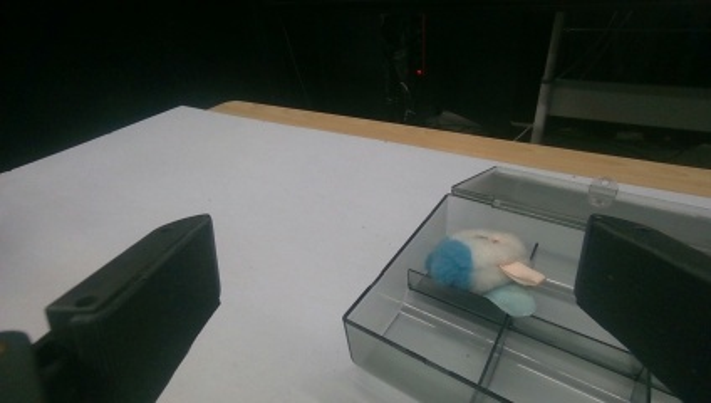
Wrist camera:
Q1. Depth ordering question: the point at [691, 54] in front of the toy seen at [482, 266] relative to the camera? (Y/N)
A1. N.

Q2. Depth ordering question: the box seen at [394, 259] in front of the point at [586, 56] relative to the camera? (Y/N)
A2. Y.

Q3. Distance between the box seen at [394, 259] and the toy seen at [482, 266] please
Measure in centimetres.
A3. 5 centimetres.

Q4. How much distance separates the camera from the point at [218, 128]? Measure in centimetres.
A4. 52 centimetres.

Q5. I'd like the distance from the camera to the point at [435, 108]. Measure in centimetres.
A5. 217 centimetres.

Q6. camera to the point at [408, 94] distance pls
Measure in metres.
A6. 1.95 metres.

